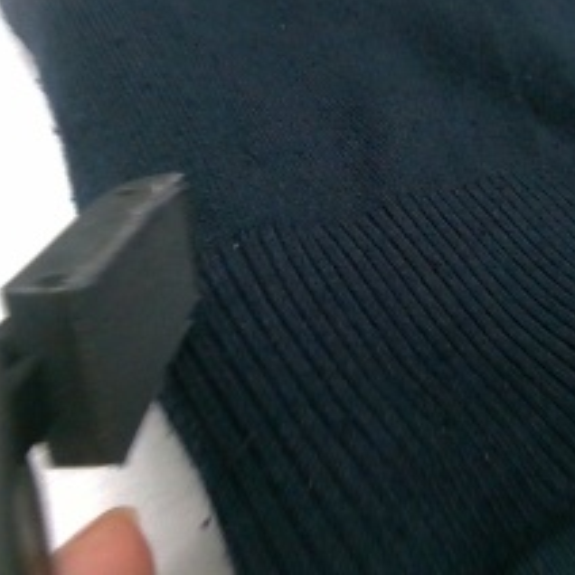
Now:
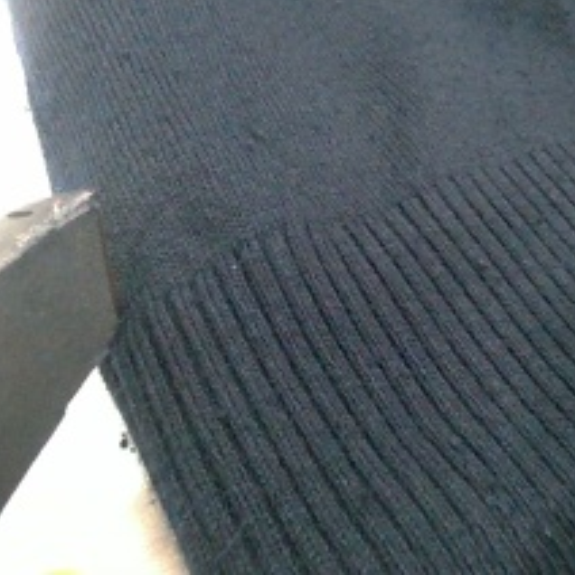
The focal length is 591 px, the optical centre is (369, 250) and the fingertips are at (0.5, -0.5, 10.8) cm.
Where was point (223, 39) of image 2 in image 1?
[223, 81]
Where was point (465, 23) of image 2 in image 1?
[423, 80]
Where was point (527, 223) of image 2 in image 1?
[473, 233]
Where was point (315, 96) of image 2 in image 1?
[298, 130]
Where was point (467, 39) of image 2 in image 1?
[426, 93]
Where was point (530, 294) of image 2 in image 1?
[475, 286]
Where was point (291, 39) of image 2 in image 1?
[277, 86]
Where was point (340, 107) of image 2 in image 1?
[319, 139]
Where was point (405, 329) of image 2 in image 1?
[374, 303]
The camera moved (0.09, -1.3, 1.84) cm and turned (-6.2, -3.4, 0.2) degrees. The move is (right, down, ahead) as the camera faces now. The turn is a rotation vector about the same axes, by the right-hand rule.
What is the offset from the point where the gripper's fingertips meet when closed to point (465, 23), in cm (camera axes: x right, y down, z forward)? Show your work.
Same point in image 1: (423, 80)
Lens distortion: small, but the parallax is too slight for a reliable depth
Depth: about 17.4 cm
Right of the camera = (x - centre x) * depth / focal length = (465 - 369) * 17.4 / 591 = 2.8 cm
Down from the camera = (y - centre y) * depth / focal length = (23 - 250) * 17.4 / 591 = -6.7 cm
Offset = (right, down, depth) - fingertips = (2.8, -6.7, 17.4) - (0.5, -0.5, 10.8) = (2.3, -6.2, 6.6) cm
Would the fingertips close on that exact spot? no
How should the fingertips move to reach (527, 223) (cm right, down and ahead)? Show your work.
Same point in image 1: (473, 233)
Lens distortion: small
Without the rotation = (473, 233) rotated by (6.2, 3.4, -0.2) degrees = (511, 167)
Disparity in y = 167 - 223 = -56 px
Pixels from centre = 167 - 250 = -83 px
Depth = (focal length * move down - pixels from centre * move ahead) / disparity = (591 * (-1.3) - (-83) * 1.84) / (-56) = (-768.3 - (-152.72)) / (-56) = -615.58 / (-56) = 11.0 cm
Right of the camera = (x - centre x) * depth / focal length = (527 - 369) * 11.0 / 591 = 2.9 cm
Down from the camera = (y - centre y) * depth / focal length = (223 - 250) * 11.0 / 591 = -0.5 cm
Offset = (right, down, depth) - fingertips = (2.9, -0.5, 11.0) - (0.5, -0.5, 10.8) = (2.4, 0.0, 0.2) cm
Would the fingertips close on that exact spot? maybe
